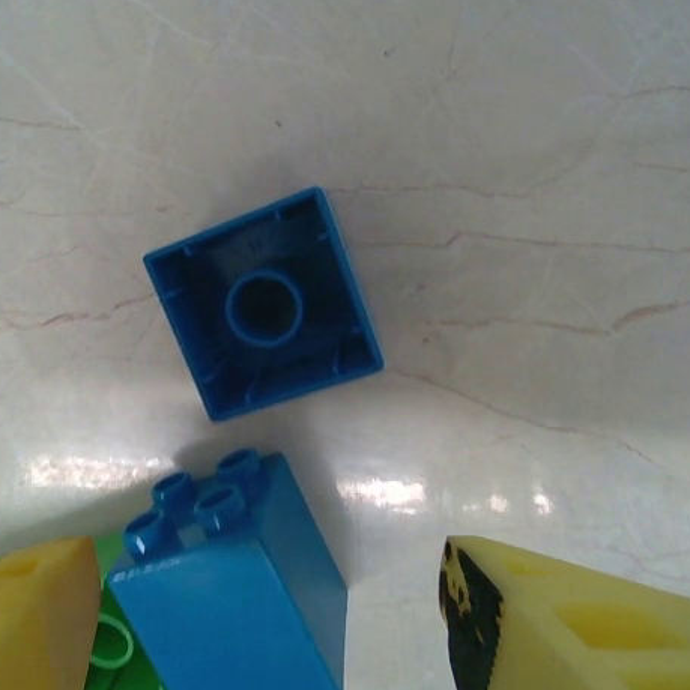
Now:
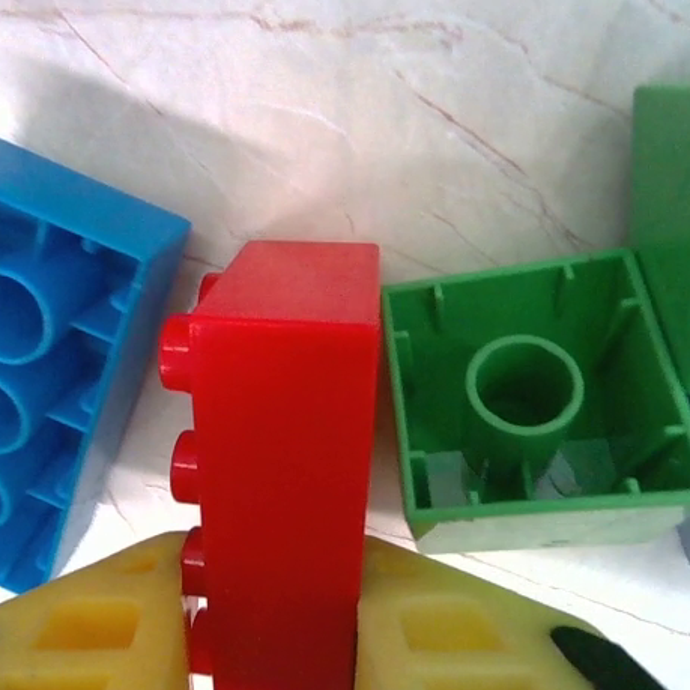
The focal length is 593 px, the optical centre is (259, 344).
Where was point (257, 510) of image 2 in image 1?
out of view
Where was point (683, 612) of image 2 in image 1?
out of view
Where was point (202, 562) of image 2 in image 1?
on the gripper
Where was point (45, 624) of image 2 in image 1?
on the gripper
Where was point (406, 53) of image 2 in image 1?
out of view
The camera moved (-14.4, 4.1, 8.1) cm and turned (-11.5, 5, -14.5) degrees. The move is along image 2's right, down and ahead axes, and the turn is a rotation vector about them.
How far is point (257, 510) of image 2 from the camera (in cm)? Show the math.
In image 1: out of view, so can't triangulate
Estimated depth ~ 6.6 cm
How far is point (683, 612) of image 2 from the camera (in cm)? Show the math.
In image 1: out of view, so can't triangulate
Estimated depth ~ 10.2 cm
